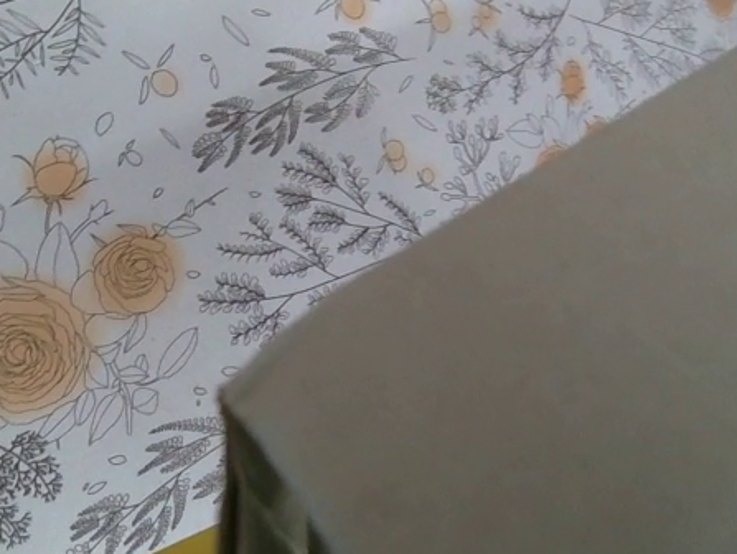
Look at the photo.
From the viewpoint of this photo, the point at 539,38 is 0.33m away.
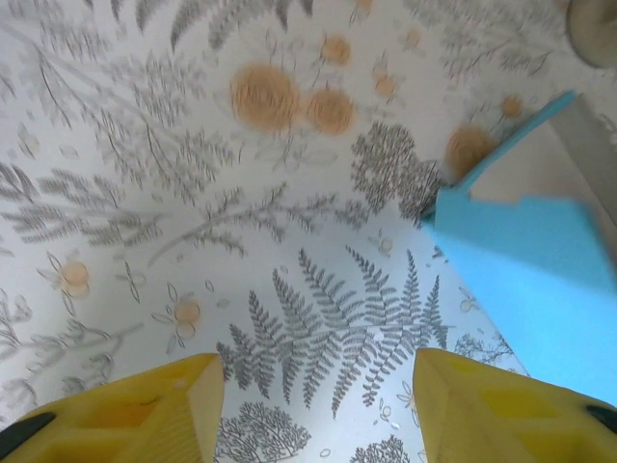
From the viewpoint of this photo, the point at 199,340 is 0.20m away.
